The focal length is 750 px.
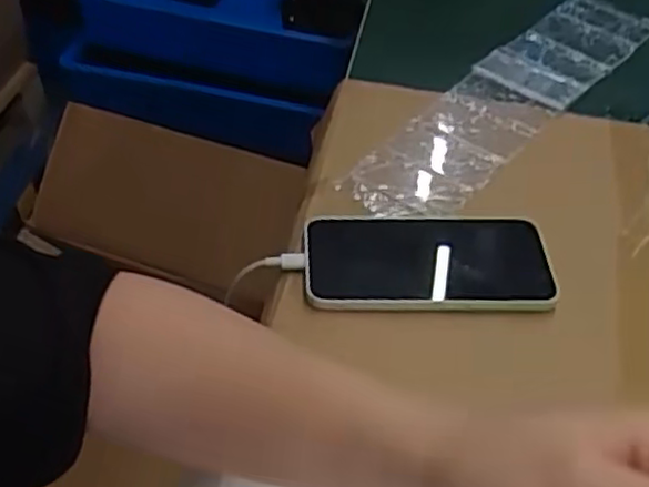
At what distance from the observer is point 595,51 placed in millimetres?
740

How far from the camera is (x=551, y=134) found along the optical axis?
64.2cm

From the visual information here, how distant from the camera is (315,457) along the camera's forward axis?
0.314m

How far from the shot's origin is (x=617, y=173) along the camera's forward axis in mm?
585

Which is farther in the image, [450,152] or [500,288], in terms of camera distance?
[450,152]

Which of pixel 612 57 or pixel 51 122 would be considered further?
pixel 51 122

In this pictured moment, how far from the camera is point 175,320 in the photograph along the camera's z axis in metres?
0.365

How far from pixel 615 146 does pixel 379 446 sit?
41.2 cm

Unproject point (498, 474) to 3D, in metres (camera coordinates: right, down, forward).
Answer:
(0.058, 0.078, 0.261)

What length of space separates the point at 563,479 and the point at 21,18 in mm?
2143

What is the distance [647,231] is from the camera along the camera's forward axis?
0.569 meters

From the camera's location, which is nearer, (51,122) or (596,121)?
(596,121)

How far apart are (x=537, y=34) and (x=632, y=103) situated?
12.7 cm

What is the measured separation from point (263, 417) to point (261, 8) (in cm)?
112.7

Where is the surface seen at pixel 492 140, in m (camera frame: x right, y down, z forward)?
(0.134, -0.083, 0.633)

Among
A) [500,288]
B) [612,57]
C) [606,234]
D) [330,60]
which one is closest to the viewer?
[500,288]

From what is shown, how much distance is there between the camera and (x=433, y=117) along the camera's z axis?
644 millimetres

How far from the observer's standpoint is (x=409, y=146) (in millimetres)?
617

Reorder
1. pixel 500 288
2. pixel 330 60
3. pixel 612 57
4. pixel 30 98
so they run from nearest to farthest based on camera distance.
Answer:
pixel 500 288
pixel 612 57
pixel 330 60
pixel 30 98

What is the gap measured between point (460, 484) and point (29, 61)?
80.55 inches

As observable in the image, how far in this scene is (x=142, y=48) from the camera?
1.210m

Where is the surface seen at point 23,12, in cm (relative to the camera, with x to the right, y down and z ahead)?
(-87.1, -67.3, 209.9)

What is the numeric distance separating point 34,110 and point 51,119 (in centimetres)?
5.2
